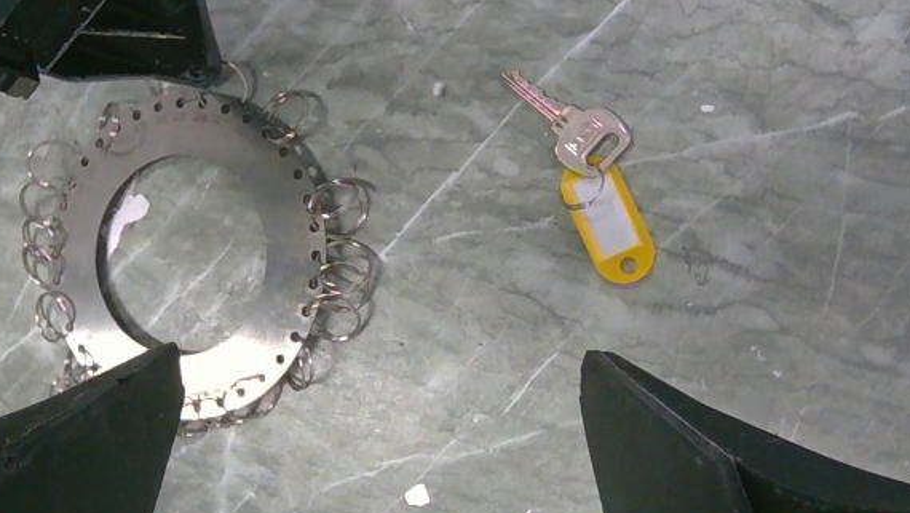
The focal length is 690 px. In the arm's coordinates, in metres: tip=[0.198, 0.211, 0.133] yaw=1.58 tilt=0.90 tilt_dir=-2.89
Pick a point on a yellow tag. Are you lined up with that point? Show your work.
Yellow tag: pixel (601, 200)
Spot straight below the gripper: (490, 324)
Offset right in the image ~ 0.041 m
Offset up in the image ~ 0.046 m
Image right, in the arm's axes = (cos(yaw), sin(yaw)) = (cos(1.58), sin(1.58)) = (-0.009, 1.000)
Image up, in the arm's axes = (-sin(yaw), cos(yaw)) = (-1.000, -0.009)
Move = offset right * image right + offset up * image up = 0.041 * (-0.009, 1.000) + 0.046 * (-1.000, -0.009) = (-0.046, 0.041) m
Target = tip + move = (0.198, 0.211) + (-0.046, 0.041) = (0.152, 0.252) m
Length of the move = sqrt((-0.046)**2 + 0.041**2) = 0.062 m
Lined up (within 0.02 m)? 0.062 >= 0.02, so no
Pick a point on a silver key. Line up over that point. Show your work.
Silver key: pixel (581, 127)
Spot straight below the gripper: (490, 324)
Offset right in the image ~ 0.035 m
Offset up in the image ~ 0.073 m
Image right, in the arm's axes = (cos(yaw), sin(yaw)) = (cos(1.58), sin(1.58)) = (-0.009, 1.000)
Image up, in the arm's axes = (-sin(yaw), cos(yaw)) = (-1.000, -0.009)
Move = offset right * image right + offset up * image up = 0.035 * (-0.009, 1.000) + 0.073 * (-1.000, -0.009) = (-0.073, 0.034) m
Target = tip + move = (0.198, 0.211) + (-0.073, 0.034) = (0.125, 0.245) m
Length of the move = sqrt((-0.073)**2 + 0.034**2) = 0.081 m
Already lined up (within 0.02 m)? 0.081 >= 0.02, so no
